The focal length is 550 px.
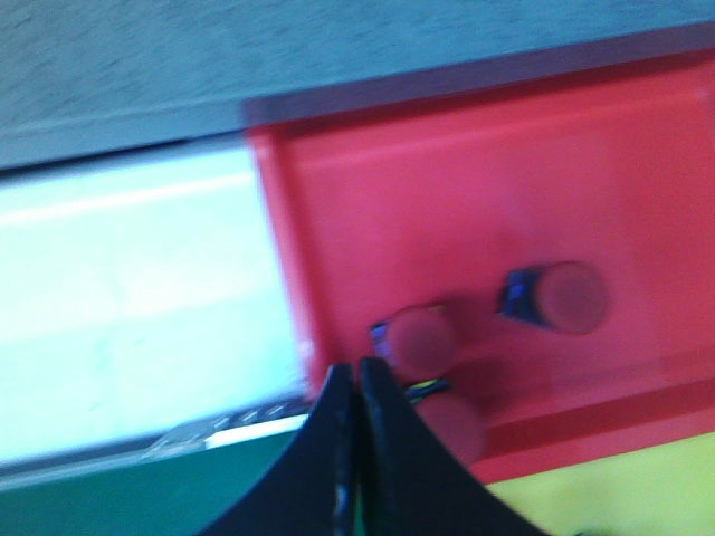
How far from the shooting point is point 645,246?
36.3cm

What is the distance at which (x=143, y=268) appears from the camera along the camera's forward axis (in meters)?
0.347

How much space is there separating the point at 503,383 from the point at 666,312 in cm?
11.7

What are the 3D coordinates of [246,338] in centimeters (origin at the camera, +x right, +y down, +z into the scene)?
(-6.8, 5.3, 34.5)

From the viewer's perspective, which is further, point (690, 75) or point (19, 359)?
point (690, 75)

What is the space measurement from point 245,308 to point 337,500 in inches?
11.34

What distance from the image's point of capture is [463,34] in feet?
0.910

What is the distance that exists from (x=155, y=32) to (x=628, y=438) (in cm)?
33.5

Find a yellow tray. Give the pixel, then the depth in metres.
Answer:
(626,497), 0.346 metres

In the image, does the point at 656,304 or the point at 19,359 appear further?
the point at 656,304

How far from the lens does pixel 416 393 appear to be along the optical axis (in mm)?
296

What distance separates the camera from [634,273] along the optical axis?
36.0cm

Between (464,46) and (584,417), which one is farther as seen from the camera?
(584,417)

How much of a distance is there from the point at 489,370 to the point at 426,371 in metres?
0.092

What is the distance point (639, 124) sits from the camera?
0.372 m

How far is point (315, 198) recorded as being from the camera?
354 mm

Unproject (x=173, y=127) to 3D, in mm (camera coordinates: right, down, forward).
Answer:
(-94, -66, 288)

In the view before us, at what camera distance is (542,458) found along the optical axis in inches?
12.39
